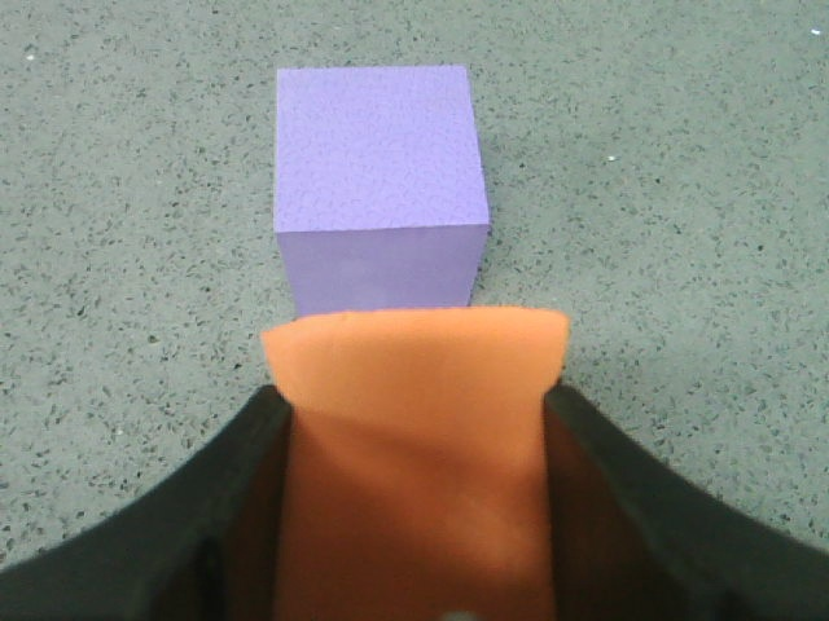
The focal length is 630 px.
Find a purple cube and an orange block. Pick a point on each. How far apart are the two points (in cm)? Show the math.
Purple cube: pixel (381, 214), depth ≈ 17.7 cm
Orange block: pixel (416, 511), depth ≈ 10.8 cm
Offset in the image plane ≈ 5.9 cm
Depth offset = 17.7 - 10.8 = 6.9 cm
Straight-line distance = sqrt(offset in the image plane^2 + depth offset^2) = sqrt(5.9^2 + 6.9^2) = 9.1 cm
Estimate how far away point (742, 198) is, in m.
0.259
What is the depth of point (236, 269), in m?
0.234
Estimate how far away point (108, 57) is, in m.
0.281
